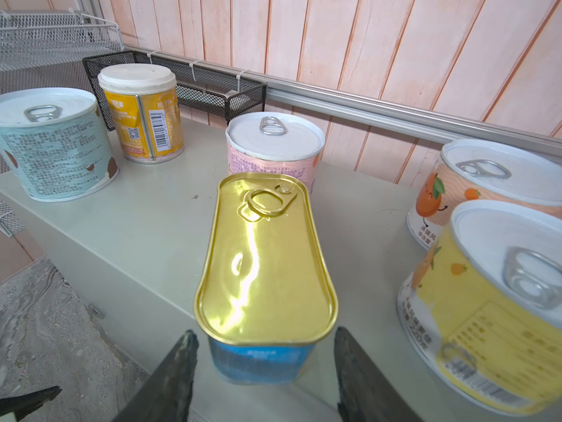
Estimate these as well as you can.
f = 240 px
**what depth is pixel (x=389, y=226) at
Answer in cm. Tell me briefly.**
Maybe 21.0cm.

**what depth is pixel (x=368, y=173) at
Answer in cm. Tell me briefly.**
Maybe 45.5cm.

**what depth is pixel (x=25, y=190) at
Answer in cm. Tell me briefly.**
Maybe 18.0cm.

